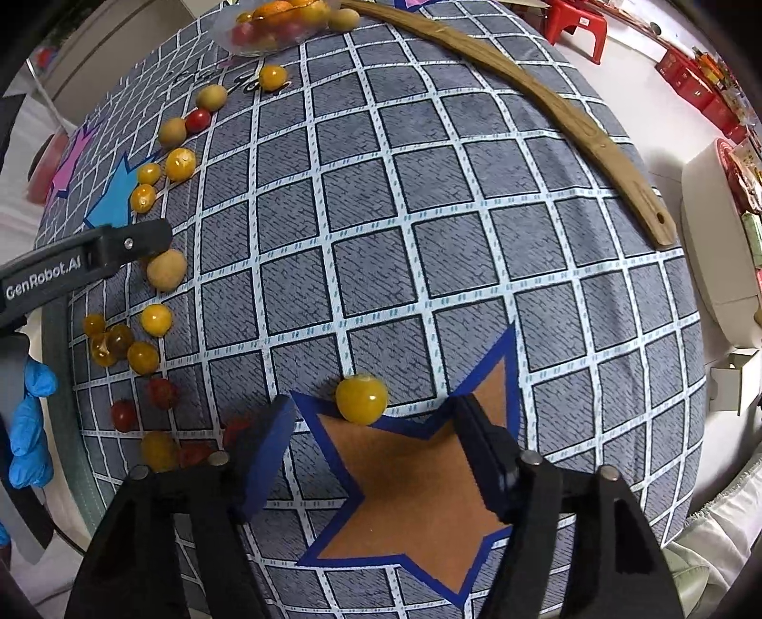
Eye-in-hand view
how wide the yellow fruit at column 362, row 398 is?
Around 22 millimetres, I'd say.

